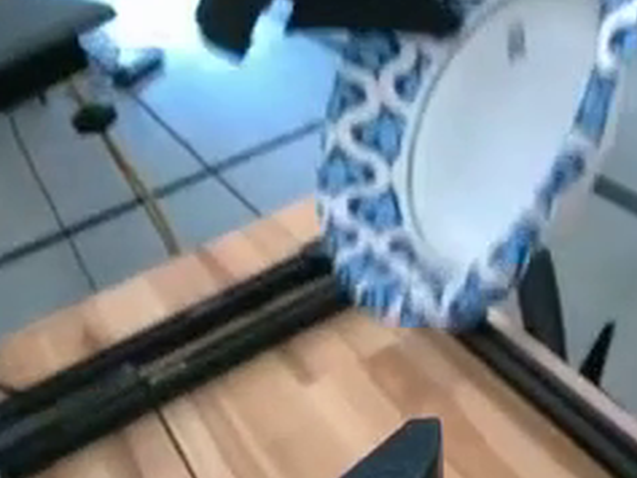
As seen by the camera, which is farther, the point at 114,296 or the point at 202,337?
the point at 114,296

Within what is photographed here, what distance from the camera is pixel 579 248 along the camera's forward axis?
6.819 ft

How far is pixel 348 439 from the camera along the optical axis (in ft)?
1.871

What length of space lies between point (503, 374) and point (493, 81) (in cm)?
24.8

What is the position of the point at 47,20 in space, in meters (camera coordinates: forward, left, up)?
(1.015, 0.282, 0.232)

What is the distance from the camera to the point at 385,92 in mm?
410

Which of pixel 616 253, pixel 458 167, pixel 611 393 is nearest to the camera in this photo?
pixel 458 167

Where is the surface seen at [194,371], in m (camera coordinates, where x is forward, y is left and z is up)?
(0.656, 0.087, -0.098)

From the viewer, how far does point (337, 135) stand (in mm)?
416

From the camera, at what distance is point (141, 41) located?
12.882 feet

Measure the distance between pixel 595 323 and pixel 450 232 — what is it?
1572mm

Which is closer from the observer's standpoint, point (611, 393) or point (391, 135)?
point (391, 135)

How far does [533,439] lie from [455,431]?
5.2 cm

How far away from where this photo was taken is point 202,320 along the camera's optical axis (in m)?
0.696

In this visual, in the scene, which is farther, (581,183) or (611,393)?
(611,393)

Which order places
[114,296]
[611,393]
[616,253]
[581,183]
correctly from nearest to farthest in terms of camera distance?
[581,183], [114,296], [611,393], [616,253]

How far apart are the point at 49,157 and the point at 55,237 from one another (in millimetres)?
585

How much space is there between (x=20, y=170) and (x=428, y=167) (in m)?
2.975

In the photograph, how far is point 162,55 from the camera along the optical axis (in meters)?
3.765

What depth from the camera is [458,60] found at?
0.402 m

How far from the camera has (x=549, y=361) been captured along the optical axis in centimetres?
56.5

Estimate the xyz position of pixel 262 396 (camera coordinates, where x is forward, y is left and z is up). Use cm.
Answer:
(63.0, 3.8, -11.2)

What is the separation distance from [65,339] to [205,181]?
83.91 inches
